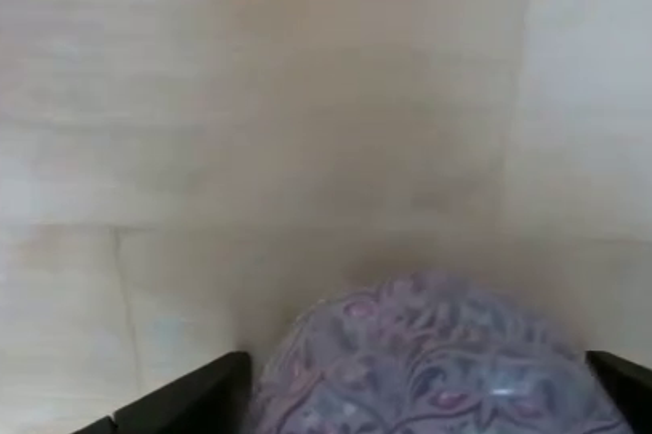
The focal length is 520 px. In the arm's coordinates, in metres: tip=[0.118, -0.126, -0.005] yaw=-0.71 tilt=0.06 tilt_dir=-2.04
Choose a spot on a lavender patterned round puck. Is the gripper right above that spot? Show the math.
Lavender patterned round puck: pixel (441, 425)
Where the gripper would land: (413, 372)
Error right in the image ≈ 0.000 m
Error up in the image ≈ 0.012 m (measured parallel to the ground, though from here the point appears below the landing spot)
Image right, in the arm's axes = (cos(yaw), sin(yaw)) = (cos(-0.71), sin(-0.71)) = (0.758, -0.652)
Image up, in the arm's axes = (-sin(yaw), cos(yaw)) = (0.652, 0.758)
Move = error right × image right + error up × image up = 0.000 × (0.758, -0.652) + 0.012 × (0.652, 0.758) = (0.008, 0.009) m
Target = tip + move = (0.118, -0.126) + (0.008, 0.009) = (0.126, -0.117) m
Length of the move = √(0.008² + 0.009²) = 0.012 m
Lined up (within 0.02 m)? 0.012 < 0.02, so yes
